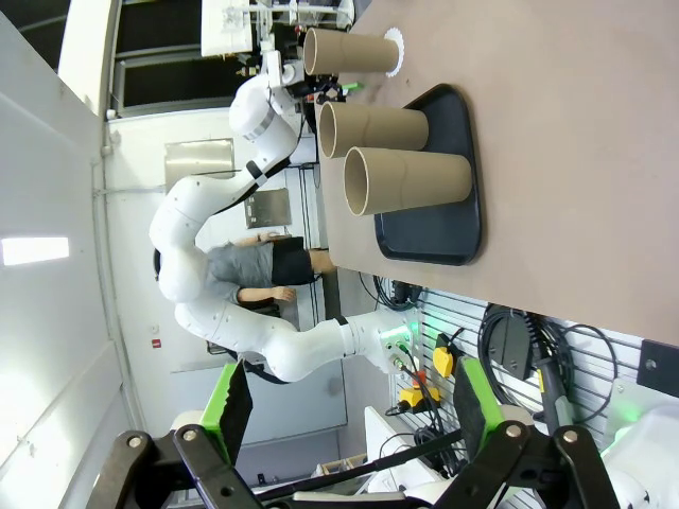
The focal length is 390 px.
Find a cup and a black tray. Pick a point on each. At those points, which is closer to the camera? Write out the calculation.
Cup: at (385, 180), depth ≈ 43.6 cm
Black tray: at (439, 233), depth ≈ 58.4 cm
Comparison: 43.6 < 58.4
Closer to the camera: cup
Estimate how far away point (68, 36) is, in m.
3.056
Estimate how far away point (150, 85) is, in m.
3.860
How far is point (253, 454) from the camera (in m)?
4.377
